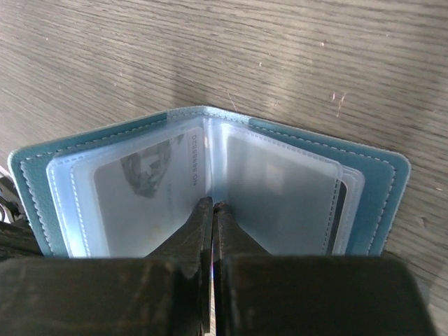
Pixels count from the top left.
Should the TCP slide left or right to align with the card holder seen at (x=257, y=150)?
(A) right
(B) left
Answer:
(A)
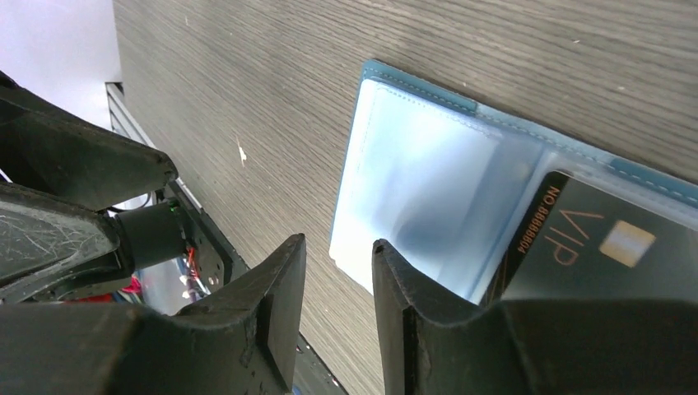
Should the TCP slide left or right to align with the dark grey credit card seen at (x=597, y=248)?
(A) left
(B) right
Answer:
(B)
